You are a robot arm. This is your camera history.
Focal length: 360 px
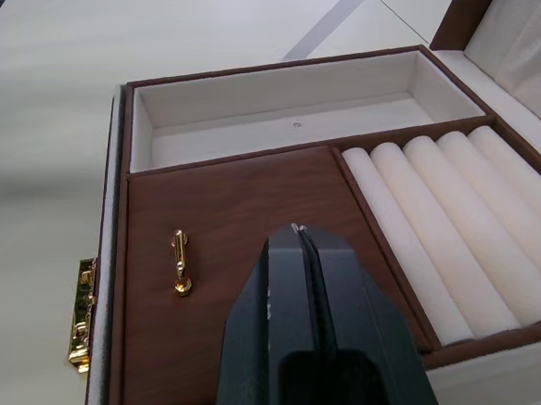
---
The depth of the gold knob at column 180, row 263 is 10.3 cm.
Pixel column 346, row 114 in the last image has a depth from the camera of 20.1 cm.
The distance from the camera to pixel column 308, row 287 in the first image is 6.8 cm.
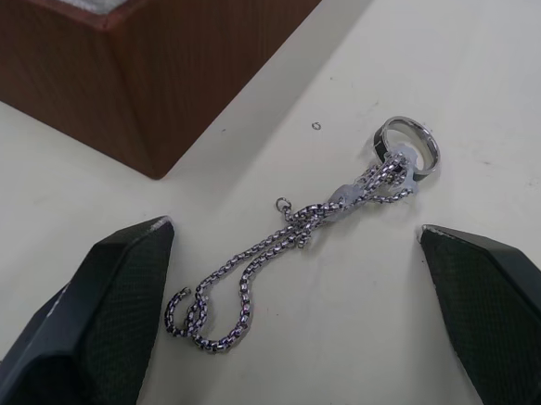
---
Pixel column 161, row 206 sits 10.5 cm from the camera.
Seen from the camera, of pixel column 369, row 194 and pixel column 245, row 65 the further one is pixel column 245, row 65.
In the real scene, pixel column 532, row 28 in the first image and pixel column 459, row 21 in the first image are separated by 3.6 cm, point to point.
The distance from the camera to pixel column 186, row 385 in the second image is 8.0 cm.
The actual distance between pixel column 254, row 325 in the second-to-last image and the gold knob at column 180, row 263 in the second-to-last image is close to 4.8 cm.
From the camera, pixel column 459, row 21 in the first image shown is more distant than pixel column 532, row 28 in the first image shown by 2.7 cm.
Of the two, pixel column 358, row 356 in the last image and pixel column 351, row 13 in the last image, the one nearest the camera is pixel column 358, row 356 in the last image.
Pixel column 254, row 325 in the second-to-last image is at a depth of 6.2 cm.
